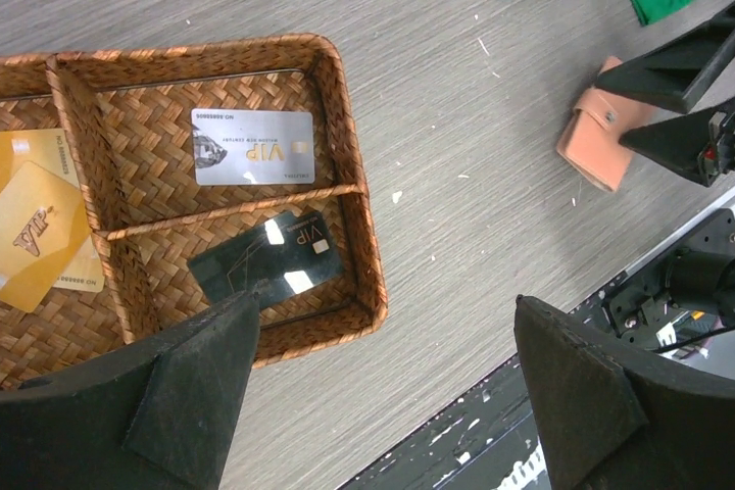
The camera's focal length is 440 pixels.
Q: Which should be considered closer to the gripper's fingertips, the silvery credit card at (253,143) or the woven basket at (117,96)?
A: the silvery credit card
Q: Which way should the gripper move sideways to line up with the card holder at (607,114), left or right?
A: right
